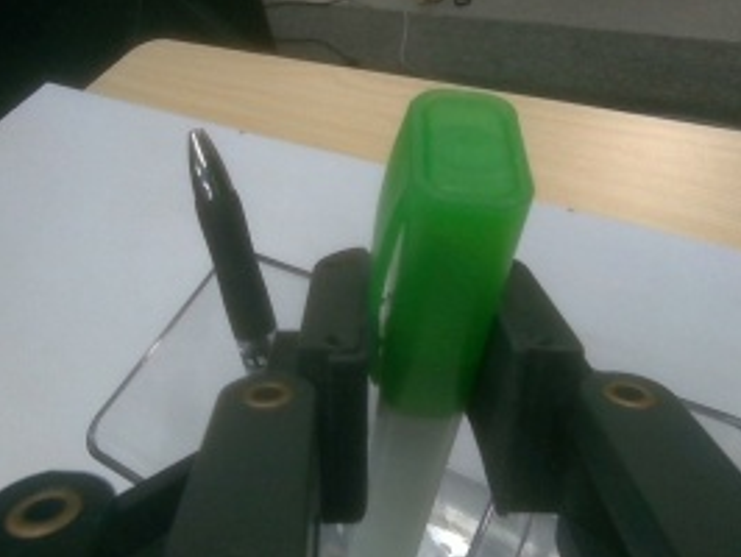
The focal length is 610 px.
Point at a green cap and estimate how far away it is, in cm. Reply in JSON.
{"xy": [458, 187], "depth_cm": 7.1}
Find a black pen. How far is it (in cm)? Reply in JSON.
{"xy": [215, 199], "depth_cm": 14.3}
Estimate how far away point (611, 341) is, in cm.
23.5
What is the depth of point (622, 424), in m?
0.065
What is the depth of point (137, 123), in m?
0.400
